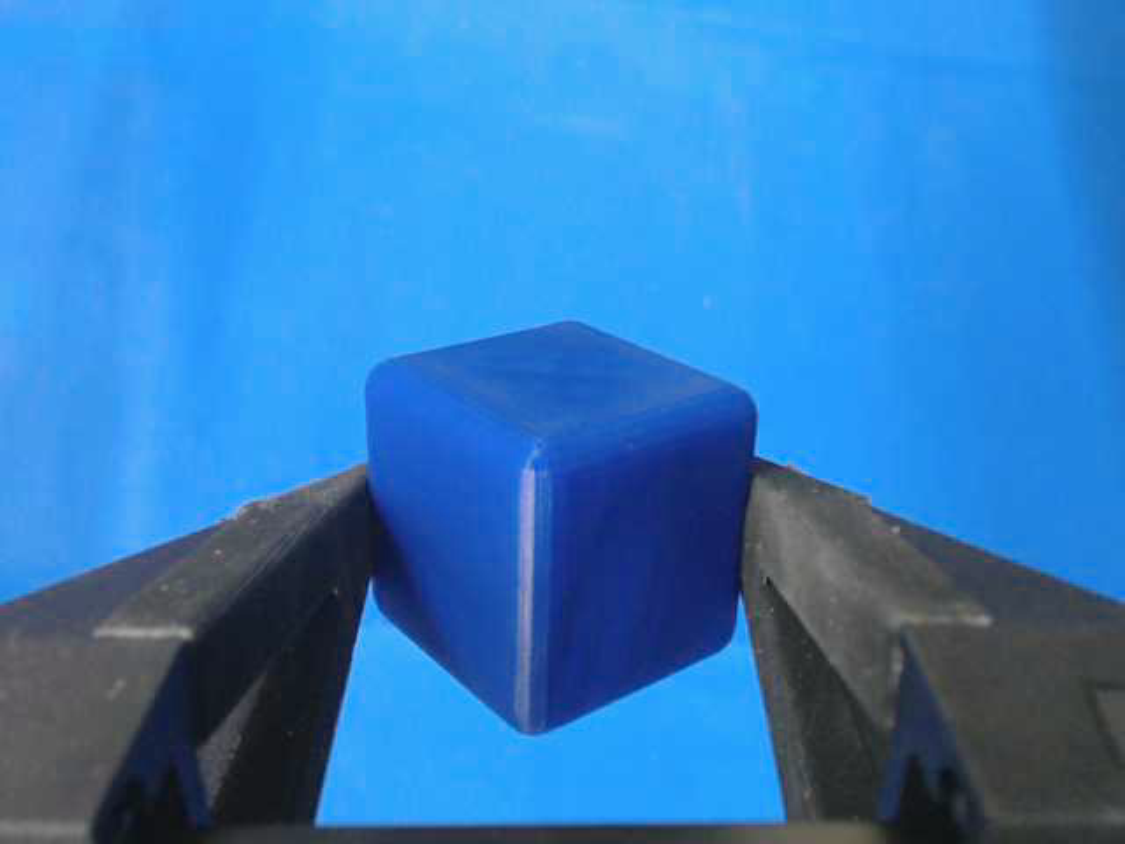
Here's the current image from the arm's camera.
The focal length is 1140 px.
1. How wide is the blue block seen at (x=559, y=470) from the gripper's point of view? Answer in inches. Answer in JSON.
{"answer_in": 1.8}
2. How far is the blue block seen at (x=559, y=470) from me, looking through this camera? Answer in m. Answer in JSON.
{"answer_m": 0.123}
